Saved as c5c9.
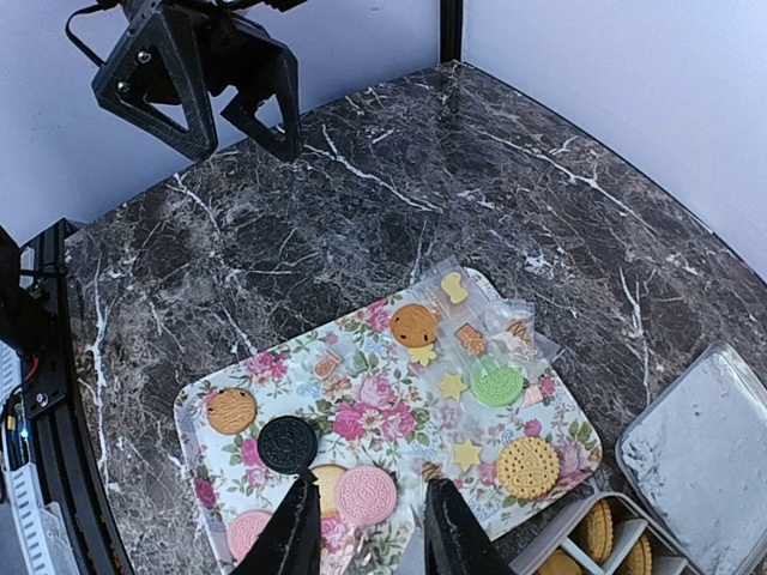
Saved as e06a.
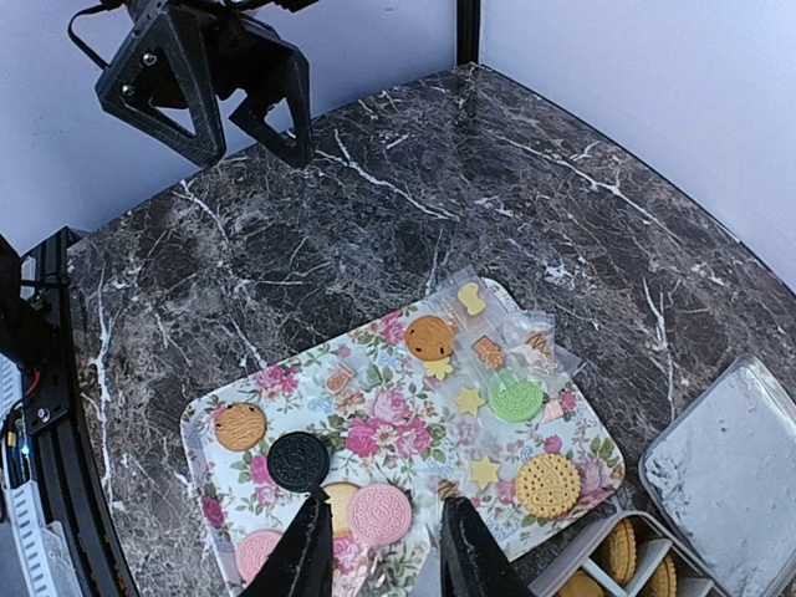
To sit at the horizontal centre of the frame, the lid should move left.
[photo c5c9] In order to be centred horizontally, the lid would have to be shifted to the left.
